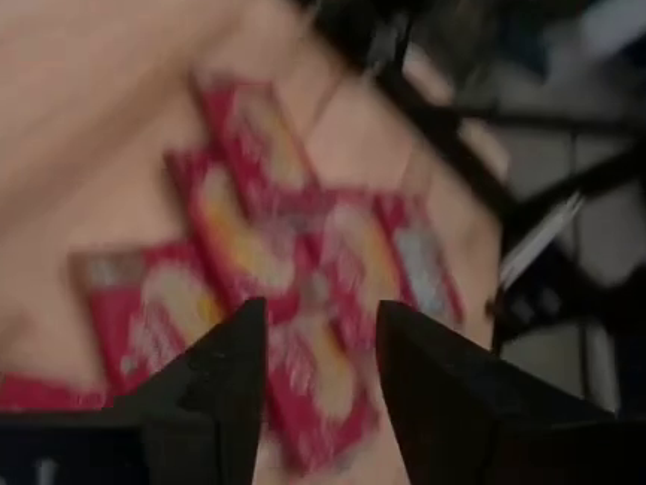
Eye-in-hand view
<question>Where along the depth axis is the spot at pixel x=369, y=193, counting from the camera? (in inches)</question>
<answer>It's roughly 20.0 inches from the lens.</answer>
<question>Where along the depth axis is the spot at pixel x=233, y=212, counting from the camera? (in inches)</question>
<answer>It's roughly 15.1 inches from the lens.</answer>
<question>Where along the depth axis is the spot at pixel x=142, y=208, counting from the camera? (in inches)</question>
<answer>It's roughly 13.8 inches from the lens.</answer>
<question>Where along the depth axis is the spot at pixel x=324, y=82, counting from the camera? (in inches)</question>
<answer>It's roughly 23.0 inches from the lens.</answer>
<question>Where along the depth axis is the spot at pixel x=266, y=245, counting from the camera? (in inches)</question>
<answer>It's roughly 15.3 inches from the lens.</answer>
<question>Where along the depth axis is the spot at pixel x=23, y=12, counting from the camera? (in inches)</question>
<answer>It's roughly 13.6 inches from the lens.</answer>
